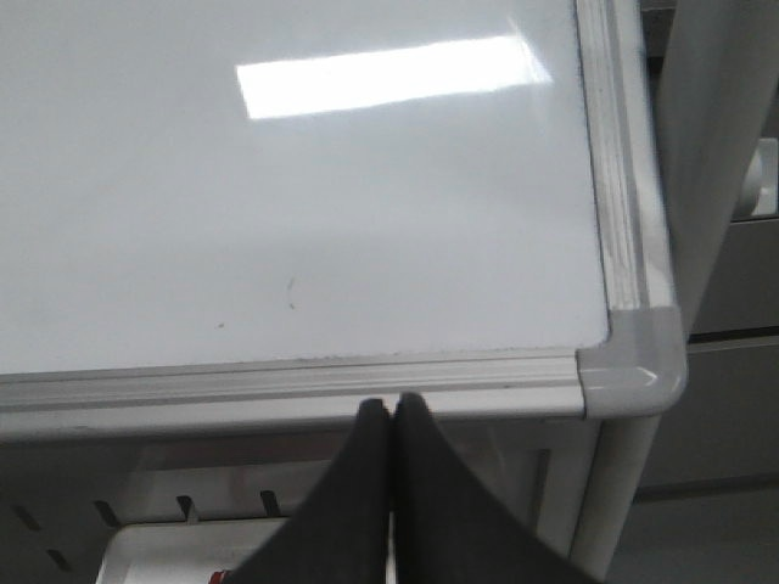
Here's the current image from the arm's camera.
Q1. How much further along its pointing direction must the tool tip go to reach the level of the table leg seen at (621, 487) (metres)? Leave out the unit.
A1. 0.105

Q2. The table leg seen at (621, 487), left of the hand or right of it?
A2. right

